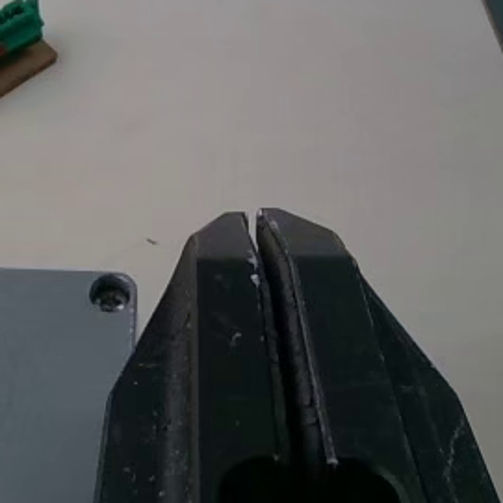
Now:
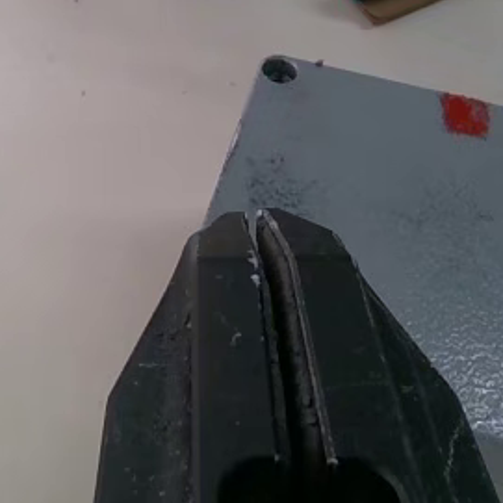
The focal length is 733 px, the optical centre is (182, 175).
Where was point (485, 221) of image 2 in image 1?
out of view
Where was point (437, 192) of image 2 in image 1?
out of view
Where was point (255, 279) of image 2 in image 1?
on the gripper
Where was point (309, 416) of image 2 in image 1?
on the gripper
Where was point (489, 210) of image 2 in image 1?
out of view
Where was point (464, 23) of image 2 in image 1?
[58, 99]
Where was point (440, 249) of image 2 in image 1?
out of view
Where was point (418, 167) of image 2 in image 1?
out of view
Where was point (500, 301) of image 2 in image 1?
out of view
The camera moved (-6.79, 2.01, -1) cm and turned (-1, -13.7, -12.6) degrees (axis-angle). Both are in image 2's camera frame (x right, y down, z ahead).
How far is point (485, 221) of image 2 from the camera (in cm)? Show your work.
Match in image 1: out of view, so can't triangulate
Depth by eye ≈ 12.4 cm
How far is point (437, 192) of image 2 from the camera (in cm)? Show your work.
Match in image 1: out of view, so can't triangulate
Depth by eye ≈ 12.7 cm
